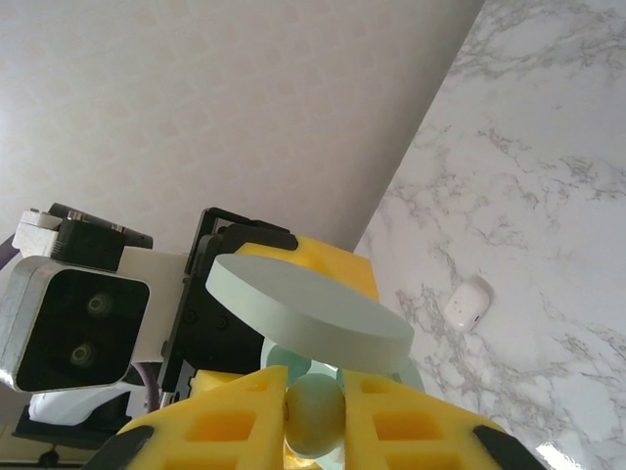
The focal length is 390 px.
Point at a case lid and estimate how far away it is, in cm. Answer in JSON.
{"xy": [308, 308], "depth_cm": 7.7}
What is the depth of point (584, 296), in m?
0.362
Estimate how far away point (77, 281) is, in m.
0.129
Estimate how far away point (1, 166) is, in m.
0.545
